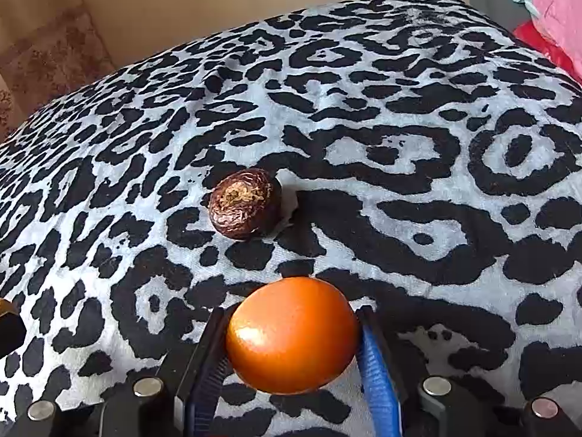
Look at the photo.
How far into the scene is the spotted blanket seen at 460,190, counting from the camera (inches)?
7.0

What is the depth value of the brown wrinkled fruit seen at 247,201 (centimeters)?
18.5

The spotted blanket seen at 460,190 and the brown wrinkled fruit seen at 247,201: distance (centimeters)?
11.1

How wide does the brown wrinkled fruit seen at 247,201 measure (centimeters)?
3.9

